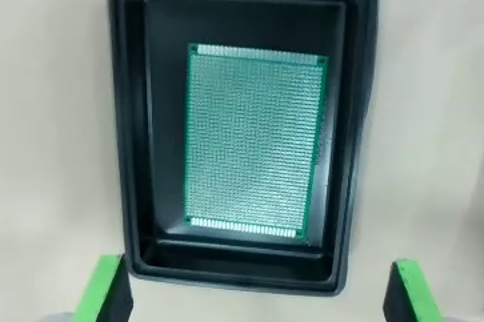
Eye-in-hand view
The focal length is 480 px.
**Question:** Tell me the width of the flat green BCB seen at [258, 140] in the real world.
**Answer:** 8.0 centimeters

